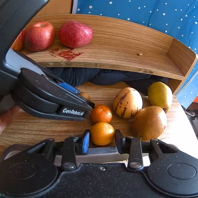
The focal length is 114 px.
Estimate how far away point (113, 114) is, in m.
0.205
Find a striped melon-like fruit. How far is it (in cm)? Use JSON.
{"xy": [127, 102], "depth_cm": 17.4}
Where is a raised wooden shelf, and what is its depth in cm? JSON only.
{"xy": [124, 50], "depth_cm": 23.8}
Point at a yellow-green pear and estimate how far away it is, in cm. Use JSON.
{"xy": [160, 94], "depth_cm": 20.1}
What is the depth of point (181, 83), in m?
0.249
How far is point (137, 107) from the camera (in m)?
0.179
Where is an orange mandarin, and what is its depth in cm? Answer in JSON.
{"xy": [102, 133], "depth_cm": 14.5}
